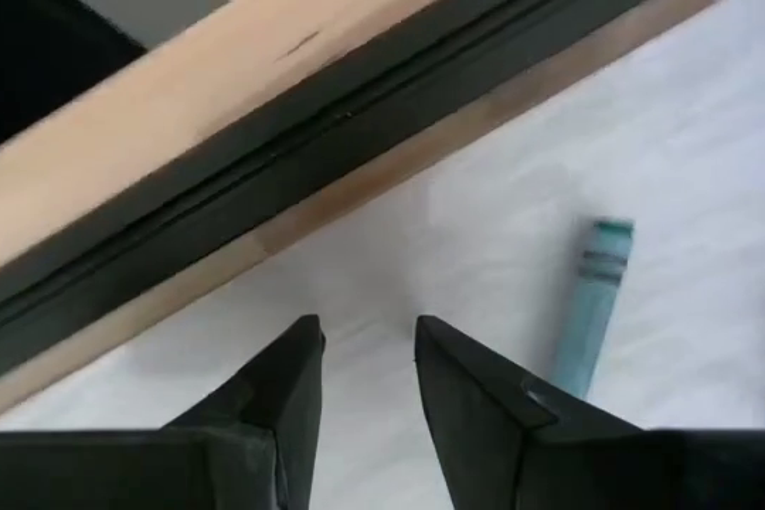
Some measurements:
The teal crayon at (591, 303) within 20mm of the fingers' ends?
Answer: No.
